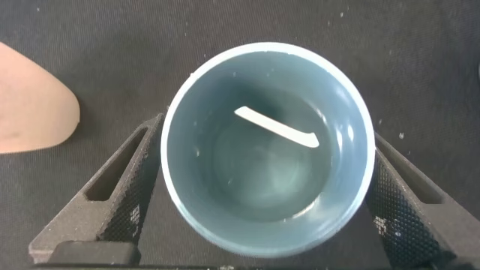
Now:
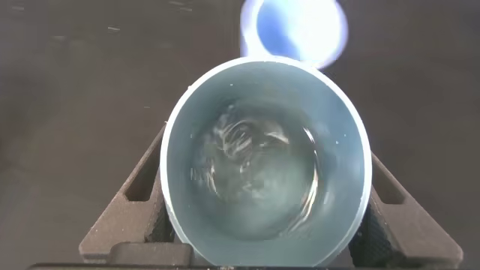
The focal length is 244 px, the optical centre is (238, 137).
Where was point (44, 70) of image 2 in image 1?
[171, 35]
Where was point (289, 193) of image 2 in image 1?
moved
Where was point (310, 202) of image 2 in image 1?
moved
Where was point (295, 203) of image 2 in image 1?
moved
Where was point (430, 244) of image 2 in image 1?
on the gripper
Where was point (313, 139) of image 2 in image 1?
moved
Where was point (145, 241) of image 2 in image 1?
on the gripper
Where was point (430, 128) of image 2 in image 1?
out of view
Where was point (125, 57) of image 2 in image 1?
[283, 27]
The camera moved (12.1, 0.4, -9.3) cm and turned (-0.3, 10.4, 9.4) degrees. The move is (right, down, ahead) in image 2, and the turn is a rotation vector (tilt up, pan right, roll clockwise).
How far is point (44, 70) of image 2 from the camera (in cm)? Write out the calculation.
In image 1: (171, 35)
Lens distortion: small
Corrected for the turn = (171, 35) rotated by (0.3, -10.4, -9.4) degrees = (102, 43)
Shift in x = 102 - 44 = 58 px
Pixels from centre = 102 - 238 = -136 px
Depth = (focal length · move right - pixels from centre · move ahead) / shift = (244 · 12.1 - (-136) · (-9.3)) / 58 = (2952.4 - 1264.8) / 58 = 1687.6 / 58 = 29.1 cm
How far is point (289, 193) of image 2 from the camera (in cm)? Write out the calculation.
In image 1: it moved, so can't triangulate
Estimated depth ≈ 12.1 cm
